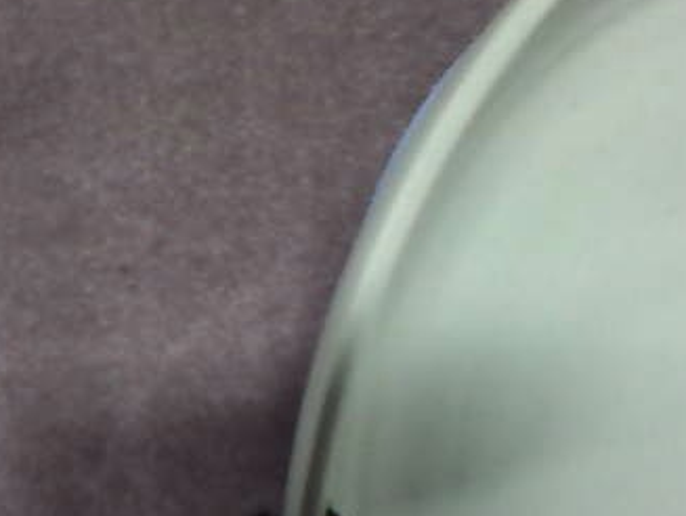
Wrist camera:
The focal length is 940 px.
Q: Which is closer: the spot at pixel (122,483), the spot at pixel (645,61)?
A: The spot at pixel (645,61) is closer.
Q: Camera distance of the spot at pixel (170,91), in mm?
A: Approximately 183 mm.
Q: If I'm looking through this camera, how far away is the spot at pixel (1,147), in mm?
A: Close to 168 mm.
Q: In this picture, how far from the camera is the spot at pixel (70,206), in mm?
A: Somewhere near 173 mm.
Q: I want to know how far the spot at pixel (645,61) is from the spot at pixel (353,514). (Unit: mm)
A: They're about 79 mm apart.
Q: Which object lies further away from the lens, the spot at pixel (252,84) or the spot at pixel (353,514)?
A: The farther one is the spot at pixel (252,84).
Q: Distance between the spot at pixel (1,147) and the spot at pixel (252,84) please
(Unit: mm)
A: Best guess: 51 mm.
